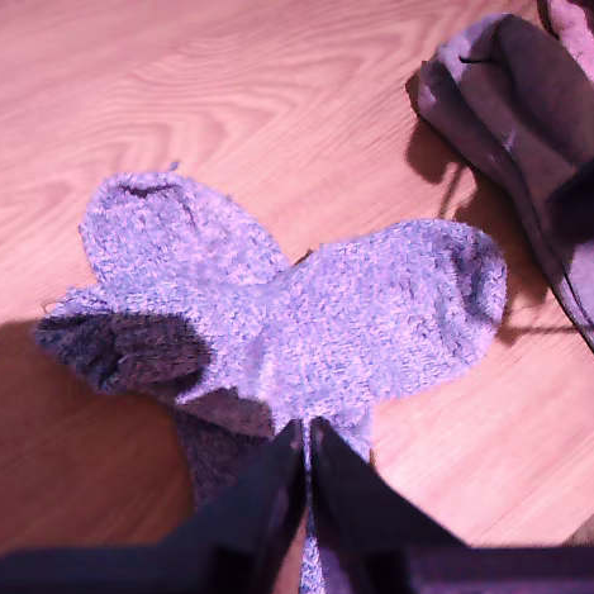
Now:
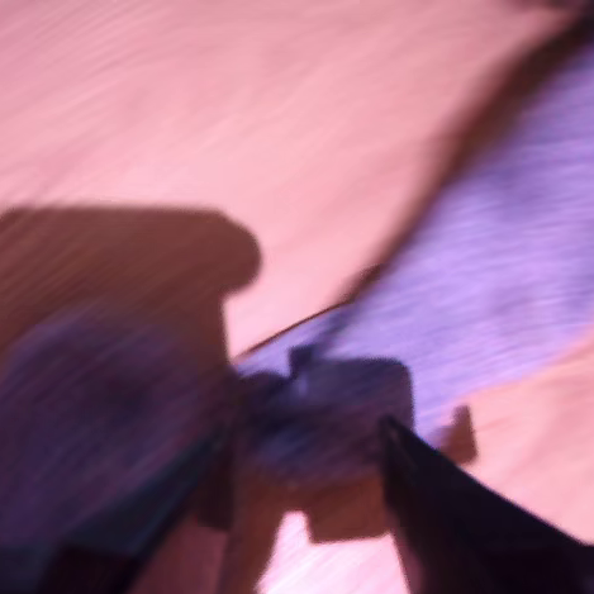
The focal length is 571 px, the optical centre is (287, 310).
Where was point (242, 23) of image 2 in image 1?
[199, 105]
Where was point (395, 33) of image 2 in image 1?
[305, 118]
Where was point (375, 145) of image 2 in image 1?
[288, 190]
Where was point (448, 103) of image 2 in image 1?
[341, 166]
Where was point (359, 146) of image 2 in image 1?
[276, 190]
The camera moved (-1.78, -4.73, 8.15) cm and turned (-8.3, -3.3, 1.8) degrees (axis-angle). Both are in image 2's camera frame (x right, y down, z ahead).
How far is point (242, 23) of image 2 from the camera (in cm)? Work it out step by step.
Match in image 1: (199, 105)
Lens distortion: small
With the camera's turn undone = (199, 105) rotated by (8.3, 3.3, -1.8) degrees = (220, 10)
Disparity in x = 220 - 242 = -22 px
Pixels from centre = 220 - 287 = -67 px
Depth = (focal length * move right - pixels from centre * move ahead) / disparity = (571 * (-1.78) - (-67) * 8.15) / (-22) = (-1016.38 - (-546.05)) / (-22) = -470.33 / (-22) = 21.4 cm
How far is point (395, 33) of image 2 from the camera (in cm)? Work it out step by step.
Match in image 1: (305, 118)
Lens distortion: small
With the camera's turn undone = (305, 118) rotated by (8.3, 3.3, -1.8) degrees = (332, 19)
Disparity in x = 332 - 395 = -63 px
Pixels from centre = 332 - 287 = 45 px
Depth = (focal length * move right - pixels from centre * move ahead) / disparity = (571 * (-1.78) - 45 * 8.15) / (-63) = (-1016.38 - 366.75) / (-63) = -1383.13 / (-63) = 22.0 cm
